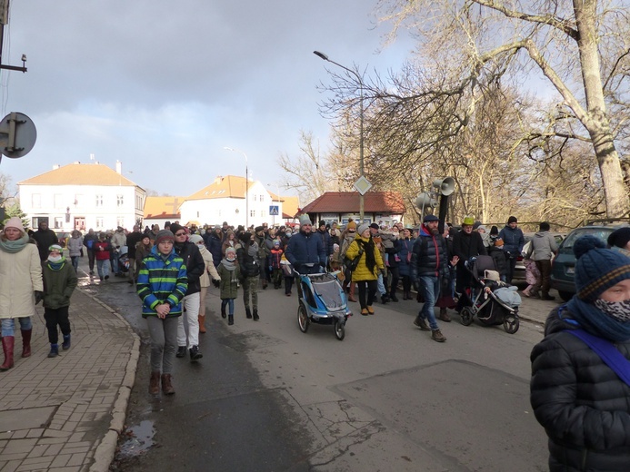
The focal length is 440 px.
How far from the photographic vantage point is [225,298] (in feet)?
28.6

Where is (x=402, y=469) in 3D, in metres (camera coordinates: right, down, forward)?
(0.67, 1.79, 3.35)

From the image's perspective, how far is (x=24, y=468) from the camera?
10.7 ft

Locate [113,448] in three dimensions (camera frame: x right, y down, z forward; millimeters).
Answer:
(-1677, 1772, 3650)

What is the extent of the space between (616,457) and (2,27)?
38.9 ft

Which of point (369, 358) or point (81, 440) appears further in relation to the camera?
point (369, 358)

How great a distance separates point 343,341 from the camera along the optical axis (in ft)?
23.7

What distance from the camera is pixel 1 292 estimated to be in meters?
5.75

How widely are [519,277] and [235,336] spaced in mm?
8949

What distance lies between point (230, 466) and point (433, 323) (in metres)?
4.59

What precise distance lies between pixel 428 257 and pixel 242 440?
4.73 metres

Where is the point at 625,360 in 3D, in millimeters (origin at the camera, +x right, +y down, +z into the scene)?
(1250, 504, 1771)

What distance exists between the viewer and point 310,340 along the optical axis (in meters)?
7.33

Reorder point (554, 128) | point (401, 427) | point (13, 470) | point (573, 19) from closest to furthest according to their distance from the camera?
point (13, 470)
point (401, 427)
point (573, 19)
point (554, 128)

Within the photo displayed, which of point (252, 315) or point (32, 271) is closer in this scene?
point (32, 271)

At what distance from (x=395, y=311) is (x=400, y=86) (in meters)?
7.52

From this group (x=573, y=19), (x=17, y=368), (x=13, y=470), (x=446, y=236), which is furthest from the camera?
(x=573, y=19)

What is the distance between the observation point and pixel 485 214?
23.1 meters

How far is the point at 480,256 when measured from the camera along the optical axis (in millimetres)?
8250

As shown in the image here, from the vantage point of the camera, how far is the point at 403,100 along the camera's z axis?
1307 cm

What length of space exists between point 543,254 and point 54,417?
34.4ft

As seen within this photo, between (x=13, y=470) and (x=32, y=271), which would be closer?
(x=13, y=470)

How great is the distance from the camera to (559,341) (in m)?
1.83
